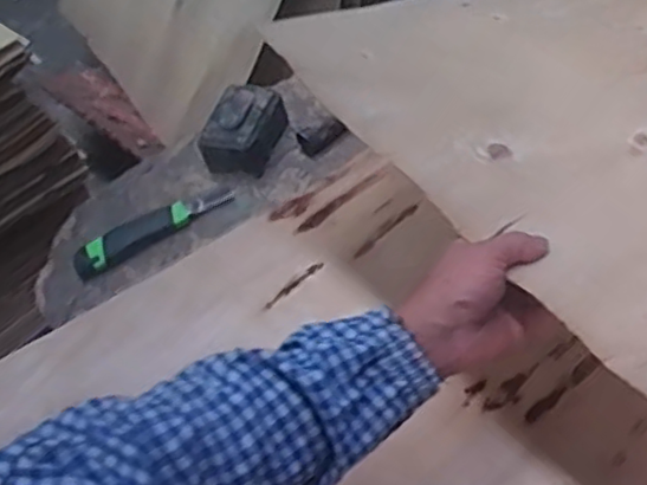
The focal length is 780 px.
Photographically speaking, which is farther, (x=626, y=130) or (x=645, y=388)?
(x=626, y=130)

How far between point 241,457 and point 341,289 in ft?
1.054

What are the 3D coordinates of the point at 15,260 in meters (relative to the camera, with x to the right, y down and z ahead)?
(-0.545, 0.033, 1.409)

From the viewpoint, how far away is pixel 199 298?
0.746 metres

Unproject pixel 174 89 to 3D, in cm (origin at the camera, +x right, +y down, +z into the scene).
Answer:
(-33.0, -33.9, 175.2)

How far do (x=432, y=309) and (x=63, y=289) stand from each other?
523 millimetres

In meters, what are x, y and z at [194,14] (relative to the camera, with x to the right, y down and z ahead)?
(-0.270, -0.478, 1.659)

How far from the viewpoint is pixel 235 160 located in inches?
37.99

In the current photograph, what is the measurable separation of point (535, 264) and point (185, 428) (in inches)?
10.19

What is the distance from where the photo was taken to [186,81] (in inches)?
67.87

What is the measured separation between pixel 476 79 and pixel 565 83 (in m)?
0.091

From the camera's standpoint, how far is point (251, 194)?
3.099ft

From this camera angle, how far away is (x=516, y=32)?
76.8 centimetres

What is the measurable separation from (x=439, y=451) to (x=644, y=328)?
0.671 ft

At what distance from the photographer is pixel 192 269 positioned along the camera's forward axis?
75.9 centimetres

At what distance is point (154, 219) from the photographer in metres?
0.920

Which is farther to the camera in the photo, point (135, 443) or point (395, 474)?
point (395, 474)

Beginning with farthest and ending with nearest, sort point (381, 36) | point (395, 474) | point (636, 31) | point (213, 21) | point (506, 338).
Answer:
point (213, 21) → point (636, 31) → point (381, 36) → point (395, 474) → point (506, 338)

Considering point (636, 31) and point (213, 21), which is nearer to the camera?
point (636, 31)

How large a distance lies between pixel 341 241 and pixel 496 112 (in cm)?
20.9

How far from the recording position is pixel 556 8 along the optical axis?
32.56 inches

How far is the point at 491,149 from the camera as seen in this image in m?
0.630

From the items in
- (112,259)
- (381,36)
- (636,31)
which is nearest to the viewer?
(381,36)
